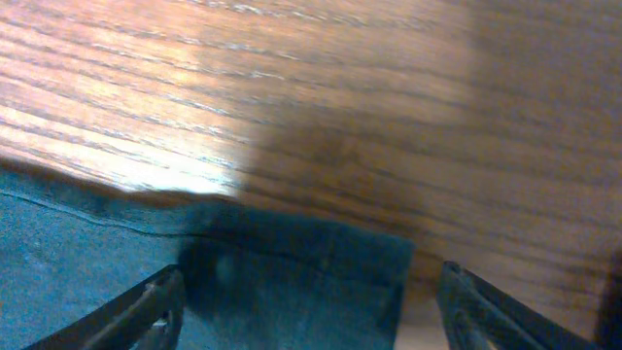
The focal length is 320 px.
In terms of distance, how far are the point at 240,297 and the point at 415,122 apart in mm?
77

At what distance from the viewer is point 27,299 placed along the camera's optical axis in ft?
0.35

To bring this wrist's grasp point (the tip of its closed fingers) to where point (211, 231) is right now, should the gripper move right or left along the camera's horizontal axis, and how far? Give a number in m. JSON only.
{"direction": "left", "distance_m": 0.030}

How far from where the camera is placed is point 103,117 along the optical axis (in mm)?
98

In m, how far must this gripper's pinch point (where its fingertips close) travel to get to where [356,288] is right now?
0.02

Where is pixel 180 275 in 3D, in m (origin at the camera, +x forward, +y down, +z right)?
(0.093, 0.030, -0.038)

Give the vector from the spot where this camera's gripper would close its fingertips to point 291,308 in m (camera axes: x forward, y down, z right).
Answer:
(0.007, 0.009, -0.005)

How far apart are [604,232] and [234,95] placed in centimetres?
11.9

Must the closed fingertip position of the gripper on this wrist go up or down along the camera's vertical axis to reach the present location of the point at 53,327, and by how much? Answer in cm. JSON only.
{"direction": "down", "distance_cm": 1.8}

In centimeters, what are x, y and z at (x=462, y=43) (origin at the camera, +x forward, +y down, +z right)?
(9.0, -3.7, 4.4)

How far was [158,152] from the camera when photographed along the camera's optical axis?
9.8 cm

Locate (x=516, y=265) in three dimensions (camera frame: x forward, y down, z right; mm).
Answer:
(96, 28, 64)

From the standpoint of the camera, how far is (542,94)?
90mm

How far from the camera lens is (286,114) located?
0.312 feet

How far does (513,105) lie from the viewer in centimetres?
9.1

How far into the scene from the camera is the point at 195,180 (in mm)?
99

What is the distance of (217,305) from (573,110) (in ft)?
0.41

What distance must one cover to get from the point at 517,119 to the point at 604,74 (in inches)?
1.02

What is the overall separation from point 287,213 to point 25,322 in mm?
99

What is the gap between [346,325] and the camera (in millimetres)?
101

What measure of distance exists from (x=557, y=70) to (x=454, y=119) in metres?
0.03

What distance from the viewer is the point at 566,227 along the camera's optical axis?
3.71 inches
